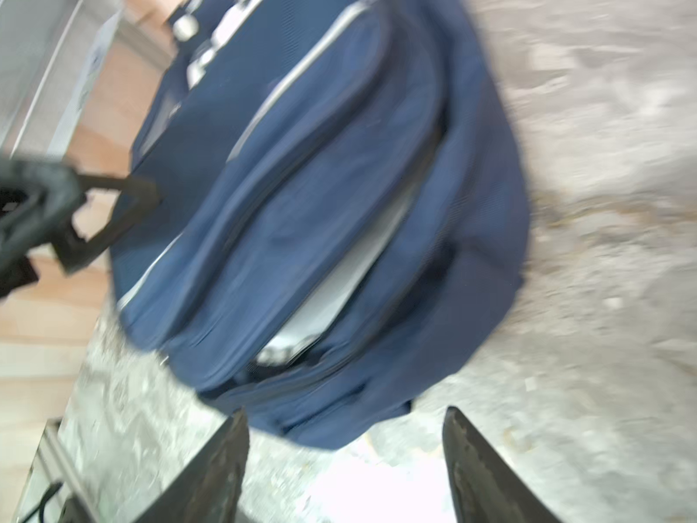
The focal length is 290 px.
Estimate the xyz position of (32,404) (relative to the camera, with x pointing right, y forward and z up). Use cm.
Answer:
(-57.7, 53.0, -24.5)

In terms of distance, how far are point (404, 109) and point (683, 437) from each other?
0.186 metres

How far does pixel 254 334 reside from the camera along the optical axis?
147mm

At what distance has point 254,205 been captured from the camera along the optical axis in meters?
0.150

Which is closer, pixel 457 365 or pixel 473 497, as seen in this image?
pixel 473 497

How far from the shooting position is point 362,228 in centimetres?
13.6

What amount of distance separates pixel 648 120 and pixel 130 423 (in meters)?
0.579

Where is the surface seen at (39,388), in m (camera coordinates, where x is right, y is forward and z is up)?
(-0.572, 0.536, -0.220)

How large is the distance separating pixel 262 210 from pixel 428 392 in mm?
150

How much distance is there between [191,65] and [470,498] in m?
0.340

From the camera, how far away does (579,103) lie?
0.620 feet

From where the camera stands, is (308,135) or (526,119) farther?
(526,119)

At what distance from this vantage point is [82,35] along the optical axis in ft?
1.588

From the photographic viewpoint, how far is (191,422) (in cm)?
31.9

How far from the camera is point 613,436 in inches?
5.69

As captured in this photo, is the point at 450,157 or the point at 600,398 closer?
the point at 450,157

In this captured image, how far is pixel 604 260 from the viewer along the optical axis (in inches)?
6.42
